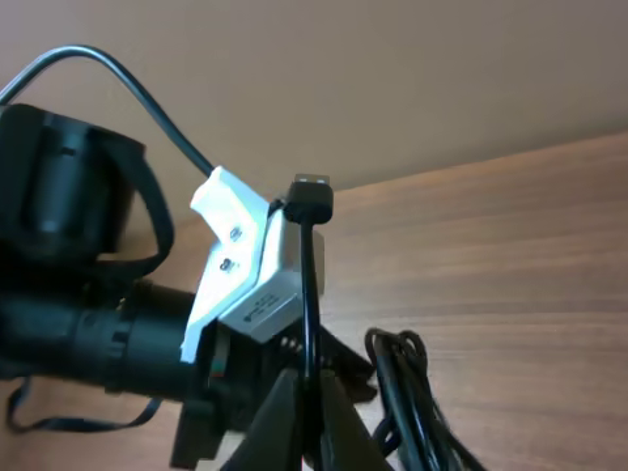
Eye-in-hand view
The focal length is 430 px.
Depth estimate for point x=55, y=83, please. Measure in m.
0.645 m

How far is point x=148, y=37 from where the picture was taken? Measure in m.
0.547 m

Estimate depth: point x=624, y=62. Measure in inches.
17.7 in

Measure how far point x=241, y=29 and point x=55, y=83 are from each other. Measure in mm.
338 mm

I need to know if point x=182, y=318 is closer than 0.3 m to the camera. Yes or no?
Yes

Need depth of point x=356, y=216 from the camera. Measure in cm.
65.6 cm

